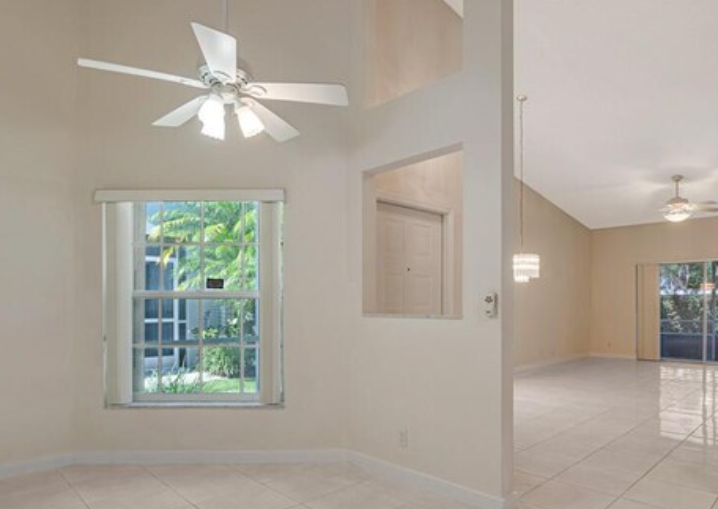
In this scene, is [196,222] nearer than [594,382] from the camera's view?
Yes

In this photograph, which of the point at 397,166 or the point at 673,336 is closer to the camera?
the point at 397,166

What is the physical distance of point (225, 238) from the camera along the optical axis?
375 centimetres

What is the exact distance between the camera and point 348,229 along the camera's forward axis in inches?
139

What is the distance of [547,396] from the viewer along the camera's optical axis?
5732 mm

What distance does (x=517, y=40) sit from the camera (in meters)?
4.72

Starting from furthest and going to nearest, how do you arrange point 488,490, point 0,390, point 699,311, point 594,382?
point 699,311 → point 594,382 → point 0,390 → point 488,490

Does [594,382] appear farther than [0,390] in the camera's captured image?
Yes

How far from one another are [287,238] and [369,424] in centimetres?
149

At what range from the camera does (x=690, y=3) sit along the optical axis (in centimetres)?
379

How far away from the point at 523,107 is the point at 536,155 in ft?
4.53

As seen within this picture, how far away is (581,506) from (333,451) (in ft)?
5.65

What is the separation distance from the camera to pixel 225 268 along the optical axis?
12.2 feet

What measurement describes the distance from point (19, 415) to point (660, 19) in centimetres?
595

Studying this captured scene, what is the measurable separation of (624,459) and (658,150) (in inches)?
171

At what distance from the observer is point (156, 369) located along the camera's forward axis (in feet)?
12.2

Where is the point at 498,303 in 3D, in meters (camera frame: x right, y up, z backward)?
(0.79, -0.28, -2.58)

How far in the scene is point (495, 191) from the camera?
8.61ft

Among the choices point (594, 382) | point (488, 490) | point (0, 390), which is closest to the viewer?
point (488, 490)

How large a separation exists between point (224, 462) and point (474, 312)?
219 centimetres

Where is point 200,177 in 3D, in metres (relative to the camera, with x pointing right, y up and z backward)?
(-1.17, 0.57, -3.61)

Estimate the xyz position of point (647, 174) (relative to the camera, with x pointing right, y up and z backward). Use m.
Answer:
(4.26, 1.17, -6.71)

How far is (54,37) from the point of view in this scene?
3.64 metres
